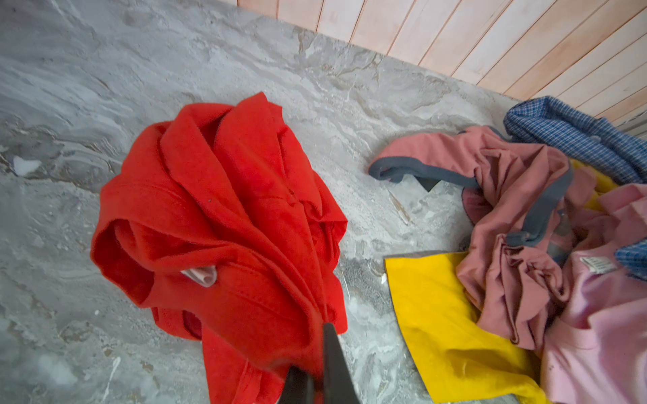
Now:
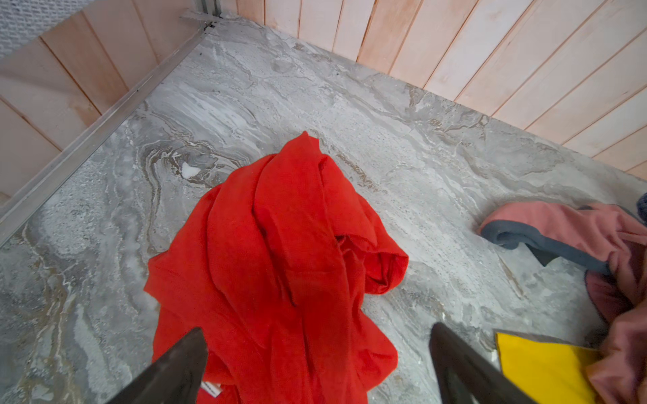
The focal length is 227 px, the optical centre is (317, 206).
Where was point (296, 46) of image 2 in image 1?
out of view
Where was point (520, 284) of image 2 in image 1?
[407, 212]
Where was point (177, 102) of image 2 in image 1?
out of view
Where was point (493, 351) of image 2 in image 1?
[383, 275]
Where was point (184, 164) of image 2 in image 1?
[16, 158]
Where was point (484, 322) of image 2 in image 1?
[375, 252]
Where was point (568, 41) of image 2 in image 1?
out of view
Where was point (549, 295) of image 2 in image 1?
[432, 216]
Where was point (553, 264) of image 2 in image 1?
[436, 188]
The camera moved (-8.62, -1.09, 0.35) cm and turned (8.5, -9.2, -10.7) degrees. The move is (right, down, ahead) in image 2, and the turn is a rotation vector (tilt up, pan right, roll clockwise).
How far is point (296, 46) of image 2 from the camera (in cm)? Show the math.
In image 1: out of view, so can't triangulate
Depth by eye ≈ 39.3 cm
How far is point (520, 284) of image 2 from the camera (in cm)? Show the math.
In image 1: (407, 212)
Lens distortion: small
Corrected for the turn = (407, 212) rotated by (-8.5, 9.2, 10.7) degrees = (448, 270)
Disparity in x = 448 - 520 = -72 px
Pixels from centre = 448 - 317 = 131 px
Depth = (focal length · move right - pixels from centre · move ahead) / disparity = (227 · (-8.62) - 131 · 0.35) / (-72) = (-1956.74 - 45.85) / (-72) = -2002.59 / (-72) = 27.8 cm
